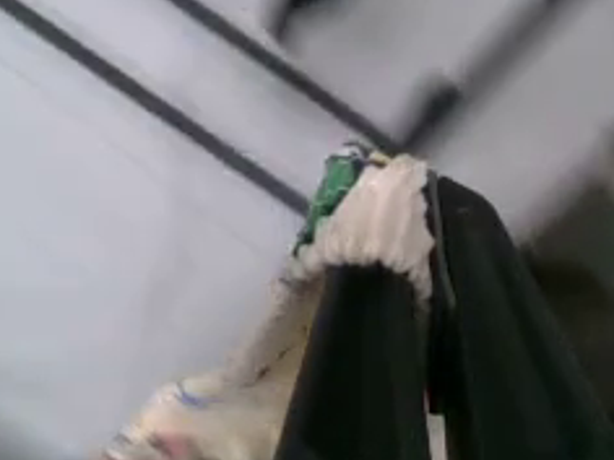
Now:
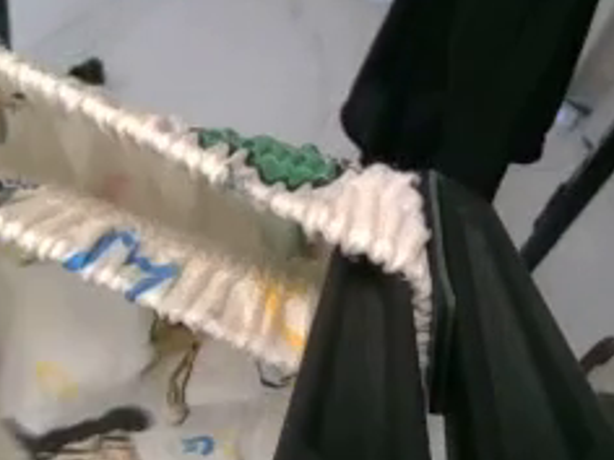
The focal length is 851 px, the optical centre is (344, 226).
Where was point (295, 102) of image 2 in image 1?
out of view
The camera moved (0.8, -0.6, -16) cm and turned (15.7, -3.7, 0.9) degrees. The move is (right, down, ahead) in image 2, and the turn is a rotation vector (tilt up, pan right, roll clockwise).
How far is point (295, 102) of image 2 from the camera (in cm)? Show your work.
Same point in image 1: out of view, so can't triangulate
Estimated depth ≈ 146.3 cm
